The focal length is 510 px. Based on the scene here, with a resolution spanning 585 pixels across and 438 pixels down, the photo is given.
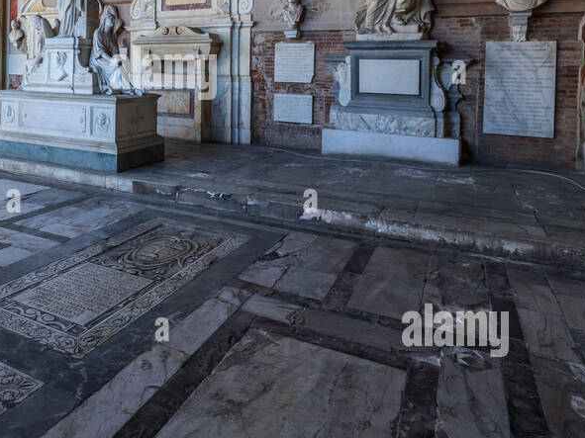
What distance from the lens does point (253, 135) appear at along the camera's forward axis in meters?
8.47

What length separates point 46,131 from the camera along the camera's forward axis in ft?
19.3

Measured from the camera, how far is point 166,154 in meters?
6.93

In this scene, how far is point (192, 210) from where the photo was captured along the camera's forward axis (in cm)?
488

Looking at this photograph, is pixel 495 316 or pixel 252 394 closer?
pixel 252 394

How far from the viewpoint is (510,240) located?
4245 mm

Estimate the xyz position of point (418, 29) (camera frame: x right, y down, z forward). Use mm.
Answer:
(1615, -2576, 7138)

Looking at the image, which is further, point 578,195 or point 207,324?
point 578,195

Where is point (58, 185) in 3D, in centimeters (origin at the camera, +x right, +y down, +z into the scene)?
(-258, -34, 532)

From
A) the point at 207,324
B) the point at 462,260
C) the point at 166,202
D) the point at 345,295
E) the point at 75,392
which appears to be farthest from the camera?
the point at 166,202

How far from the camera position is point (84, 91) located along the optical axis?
572 cm

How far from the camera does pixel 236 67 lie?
27.2ft

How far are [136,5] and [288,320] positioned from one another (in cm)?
787

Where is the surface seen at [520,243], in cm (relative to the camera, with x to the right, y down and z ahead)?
(151, 11, 422)

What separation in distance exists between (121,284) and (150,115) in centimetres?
350

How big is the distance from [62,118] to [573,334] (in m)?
5.14

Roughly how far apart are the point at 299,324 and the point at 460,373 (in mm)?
734

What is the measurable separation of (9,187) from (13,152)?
46.9 inches

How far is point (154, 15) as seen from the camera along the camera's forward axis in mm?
8652

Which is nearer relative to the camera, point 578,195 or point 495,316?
point 495,316

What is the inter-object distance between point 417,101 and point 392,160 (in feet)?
2.81

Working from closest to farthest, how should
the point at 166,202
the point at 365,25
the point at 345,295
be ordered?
the point at 345,295
the point at 166,202
the point at 365,25

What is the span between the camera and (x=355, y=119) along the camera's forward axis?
24.7 feet
